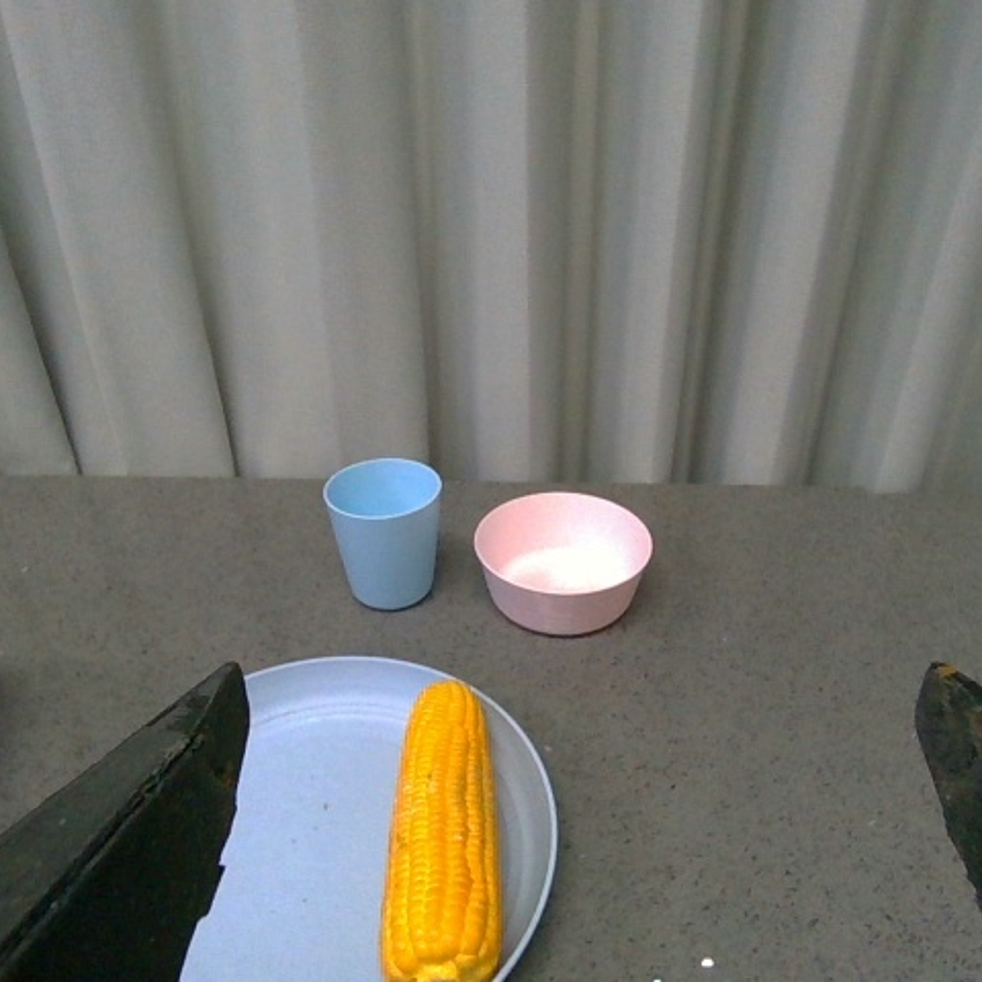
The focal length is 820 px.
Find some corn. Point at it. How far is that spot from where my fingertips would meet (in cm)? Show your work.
Where the fingertips would meet: at (564, 684), depth ≈ 10.0 cm
Corn: at (442, 909), depth ≈ 31.2 cm
Forward = object depth - fingertip depth = 31.2 - 10.0 = 21.2 cm
Right of the fingertips ≈ -3.0 cm
Down from the fingertips ≈ 13.5 cm
Straight-line distance = √(forward² + right² + down²) = √(21.2² + (-3.0)² + 13.5²) = 25.3 cm
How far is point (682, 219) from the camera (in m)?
0.600
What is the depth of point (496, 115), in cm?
56.8
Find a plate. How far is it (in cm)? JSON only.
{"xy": [297, 905], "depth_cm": 36.6}
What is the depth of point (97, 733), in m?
0.463
